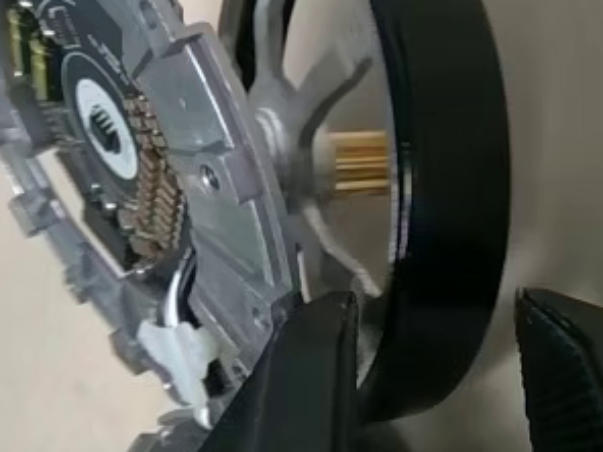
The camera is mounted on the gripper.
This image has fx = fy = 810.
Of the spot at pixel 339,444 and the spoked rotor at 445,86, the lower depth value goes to the spot at pixel 339,444.
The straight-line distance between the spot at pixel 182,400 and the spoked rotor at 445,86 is 7.7cm.
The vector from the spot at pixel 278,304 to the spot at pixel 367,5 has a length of 3.9cm.
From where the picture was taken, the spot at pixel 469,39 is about 9.8cm away.
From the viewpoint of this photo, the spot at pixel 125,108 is 12.0cm away.
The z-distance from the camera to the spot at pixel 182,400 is 14.3cm.
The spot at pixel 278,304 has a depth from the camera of 9.5cm.
